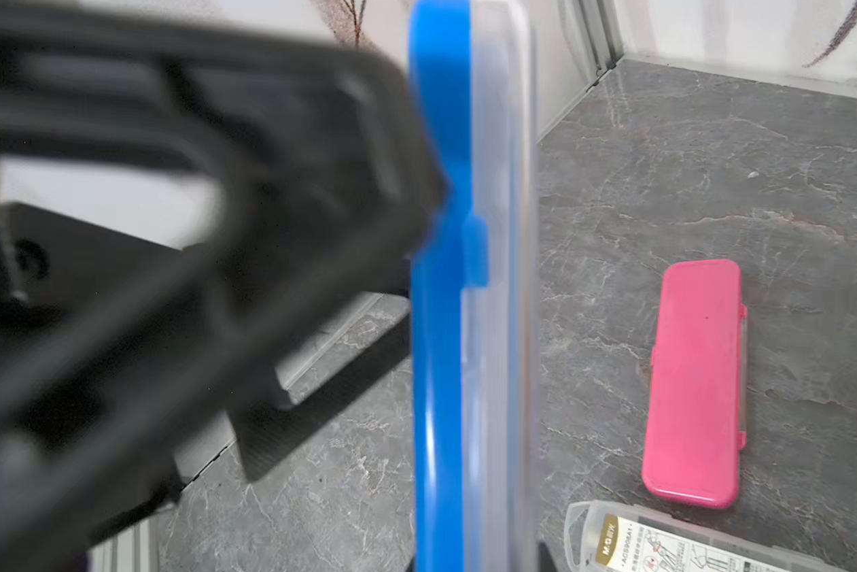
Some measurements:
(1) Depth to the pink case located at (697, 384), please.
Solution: 28.9 cm.
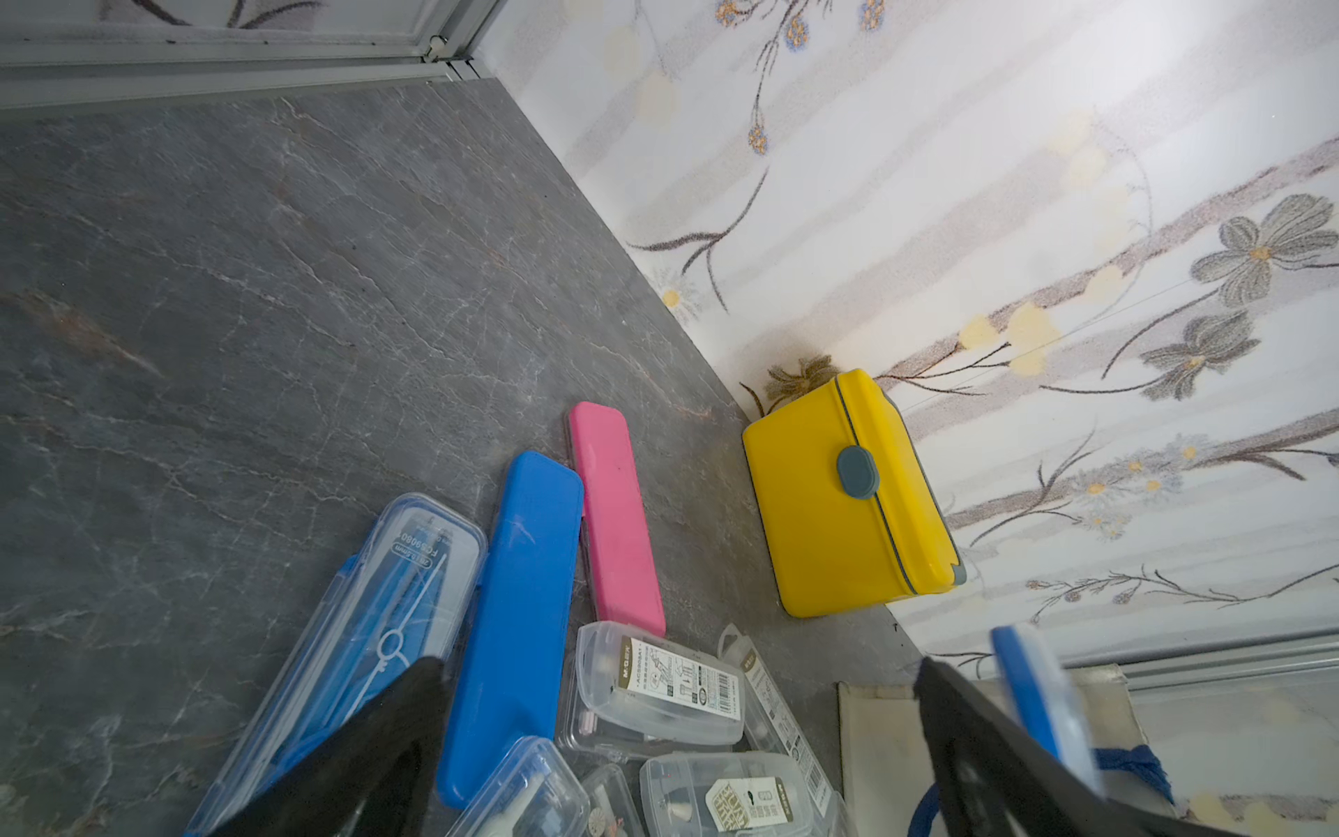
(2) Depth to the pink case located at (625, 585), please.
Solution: 29.3 cm.
